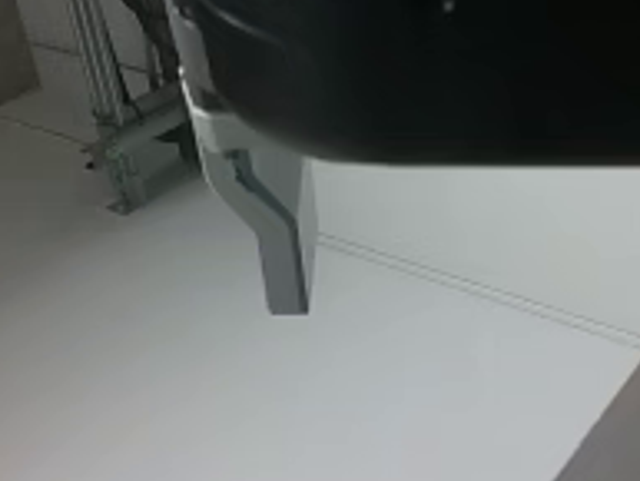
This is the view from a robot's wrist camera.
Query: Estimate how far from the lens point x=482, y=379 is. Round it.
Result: 5 feet
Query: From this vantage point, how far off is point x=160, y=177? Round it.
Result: 8 feet
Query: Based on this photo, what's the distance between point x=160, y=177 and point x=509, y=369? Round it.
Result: 3 feet
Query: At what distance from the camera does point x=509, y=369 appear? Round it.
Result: 5 feet
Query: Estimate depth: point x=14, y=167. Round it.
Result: 8 feet
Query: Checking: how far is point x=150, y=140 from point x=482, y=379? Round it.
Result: 3 feet
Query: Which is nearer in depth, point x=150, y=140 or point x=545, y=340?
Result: point x=545, y=340
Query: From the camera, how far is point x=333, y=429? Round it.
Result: 5 feet
